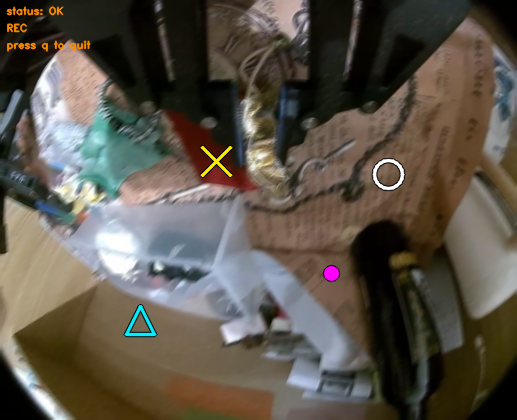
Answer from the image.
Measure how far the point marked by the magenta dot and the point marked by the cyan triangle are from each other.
~43.5 centimeters

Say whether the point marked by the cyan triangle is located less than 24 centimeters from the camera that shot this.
nope

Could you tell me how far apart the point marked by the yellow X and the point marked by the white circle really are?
~14.9 centimeters

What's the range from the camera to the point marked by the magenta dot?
~20.9 centimeters

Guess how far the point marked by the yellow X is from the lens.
~14.0 centimeters

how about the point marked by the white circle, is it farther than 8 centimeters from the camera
yep

